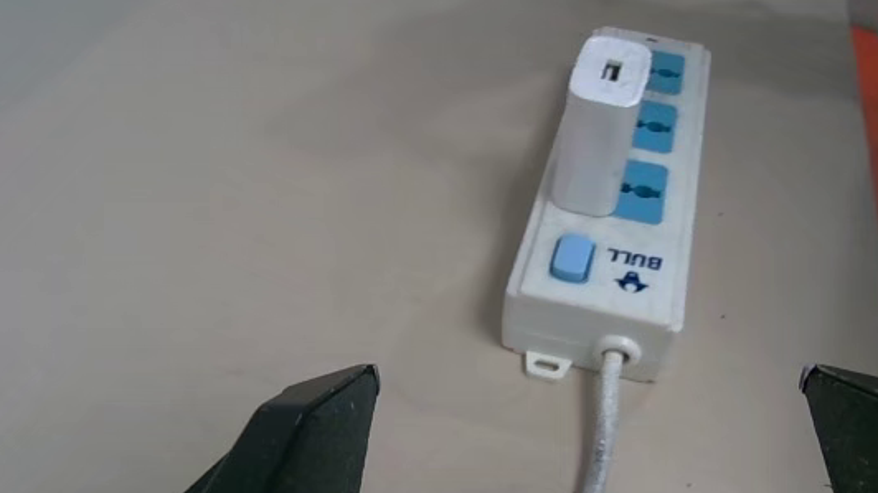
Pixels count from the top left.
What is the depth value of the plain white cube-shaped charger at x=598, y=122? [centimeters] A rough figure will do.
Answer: 20 cm
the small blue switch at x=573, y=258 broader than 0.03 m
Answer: Nope
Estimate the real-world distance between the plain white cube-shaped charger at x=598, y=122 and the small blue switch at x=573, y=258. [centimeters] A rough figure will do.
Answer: 4 cm
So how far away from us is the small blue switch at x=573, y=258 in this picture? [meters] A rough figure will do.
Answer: 0.21 m
